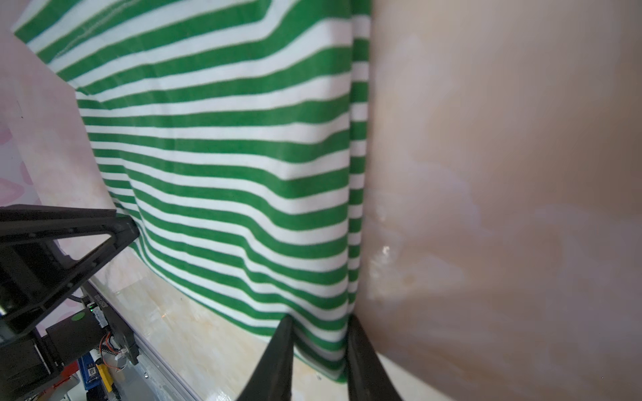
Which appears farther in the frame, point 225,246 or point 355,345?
point 225,246

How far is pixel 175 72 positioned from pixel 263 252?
0.228 ft

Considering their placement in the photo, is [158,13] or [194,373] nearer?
[158,13]

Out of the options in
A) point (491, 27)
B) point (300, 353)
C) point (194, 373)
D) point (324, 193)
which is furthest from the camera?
point (194, 373)

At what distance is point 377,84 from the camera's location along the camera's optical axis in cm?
6.0

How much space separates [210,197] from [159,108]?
40mm

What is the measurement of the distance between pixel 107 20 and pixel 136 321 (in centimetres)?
35.2

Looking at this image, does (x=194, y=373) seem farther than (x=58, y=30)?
Yes

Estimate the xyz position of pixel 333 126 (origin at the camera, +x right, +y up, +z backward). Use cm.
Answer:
(0.4, 1.8, -6.0)

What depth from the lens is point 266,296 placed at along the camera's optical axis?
9.7 cm

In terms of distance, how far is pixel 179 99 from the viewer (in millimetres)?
85

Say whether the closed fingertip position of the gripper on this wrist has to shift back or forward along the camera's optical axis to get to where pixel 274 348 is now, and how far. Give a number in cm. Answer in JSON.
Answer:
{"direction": "back", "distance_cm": 2.0}

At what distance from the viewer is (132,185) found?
0.450 feet

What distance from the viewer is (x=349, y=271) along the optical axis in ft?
0.264

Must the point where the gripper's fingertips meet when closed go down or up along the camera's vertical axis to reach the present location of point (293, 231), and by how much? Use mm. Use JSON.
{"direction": "up", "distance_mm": 40}

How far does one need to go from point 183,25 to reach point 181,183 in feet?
0.194

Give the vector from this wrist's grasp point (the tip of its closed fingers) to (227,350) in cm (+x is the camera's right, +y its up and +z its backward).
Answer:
(-6.9, -5.6, -7.5)

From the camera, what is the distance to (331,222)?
71 millimetres

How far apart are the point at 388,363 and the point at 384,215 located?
5.9 centimetres

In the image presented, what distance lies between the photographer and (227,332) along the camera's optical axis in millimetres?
160

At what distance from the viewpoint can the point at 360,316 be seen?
0.089 metres

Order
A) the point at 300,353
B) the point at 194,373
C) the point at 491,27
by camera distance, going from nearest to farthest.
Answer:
the point at 491,27 → the point at 300,353 → the point at 194,373

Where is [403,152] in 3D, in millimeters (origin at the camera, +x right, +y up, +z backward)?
(23, 12, -63)

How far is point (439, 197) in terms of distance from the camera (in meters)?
0.061

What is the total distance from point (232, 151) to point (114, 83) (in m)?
0.076

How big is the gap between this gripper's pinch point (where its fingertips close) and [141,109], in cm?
11.9

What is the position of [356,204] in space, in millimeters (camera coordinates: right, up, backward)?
(12, -1, -71)
